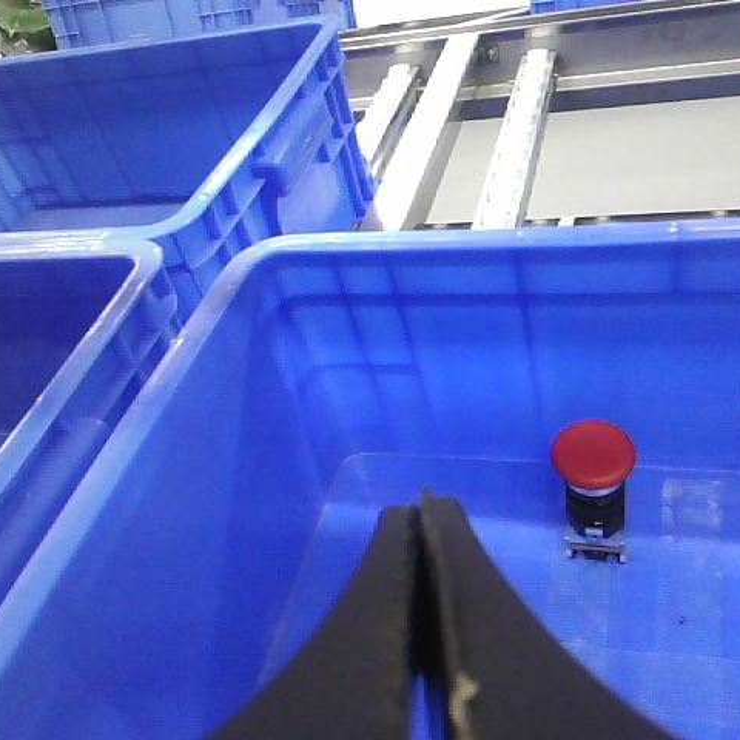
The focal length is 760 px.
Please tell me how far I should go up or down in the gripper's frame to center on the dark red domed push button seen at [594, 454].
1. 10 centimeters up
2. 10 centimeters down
2
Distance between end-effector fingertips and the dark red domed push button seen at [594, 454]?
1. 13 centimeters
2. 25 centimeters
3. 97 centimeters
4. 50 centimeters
2
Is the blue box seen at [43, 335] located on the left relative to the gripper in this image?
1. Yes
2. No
1
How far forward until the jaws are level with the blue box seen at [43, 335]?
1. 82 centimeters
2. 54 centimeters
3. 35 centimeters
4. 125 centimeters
3
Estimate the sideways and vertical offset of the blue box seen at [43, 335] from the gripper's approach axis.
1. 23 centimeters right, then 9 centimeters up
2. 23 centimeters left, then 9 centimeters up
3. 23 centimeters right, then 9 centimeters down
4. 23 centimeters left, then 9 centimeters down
4
